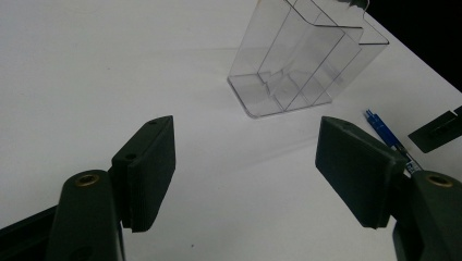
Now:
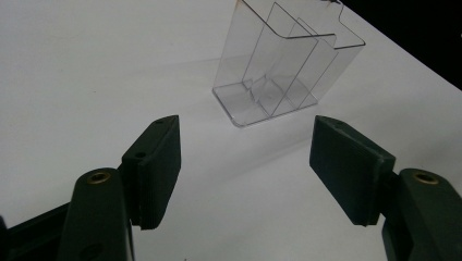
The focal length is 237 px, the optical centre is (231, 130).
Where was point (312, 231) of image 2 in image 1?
[319, 228]
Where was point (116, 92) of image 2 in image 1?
[130, 72]
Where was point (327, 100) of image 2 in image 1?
[341, 100]
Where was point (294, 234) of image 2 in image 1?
[301, 230]
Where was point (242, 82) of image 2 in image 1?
[258, 73]
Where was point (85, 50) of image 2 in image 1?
[102, 28]
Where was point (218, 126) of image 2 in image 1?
[231, 115]
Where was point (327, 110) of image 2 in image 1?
[340, 109]
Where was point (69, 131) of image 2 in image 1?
[81, 106]
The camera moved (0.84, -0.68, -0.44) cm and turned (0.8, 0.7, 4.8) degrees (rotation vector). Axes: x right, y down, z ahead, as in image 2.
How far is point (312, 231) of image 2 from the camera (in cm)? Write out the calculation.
Same point in image 1: (319, 228)
Lens distortion: small
Corrected for the turn = (319, 228) rotated by (-0.8, -0.7, -4.8) degrees = (324, 224)
Disparity in x = 324 - 312 = 12 px
Pixels from centre = 324 - 231 = 93 px
Depth = (focal length × move right - pixels from centre × move ahead) / disparity = (237 × 0.84 - 93 × (-0.44)) / 12 = (199.08 - (-40.92)) / 12 = 240 / 12 = 20.0 cm
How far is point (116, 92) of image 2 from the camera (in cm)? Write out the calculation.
Same point in image 1: (130, 72)
Lens distortion: small
Corrected for the turn = (130, 72) rotated by (-0.8, -0.7, -4.8) degrees = (122, 84)
Disparity in y = 84 - 92 = -8 px, too small to triangulate
Depth ≈ 22.3 cm
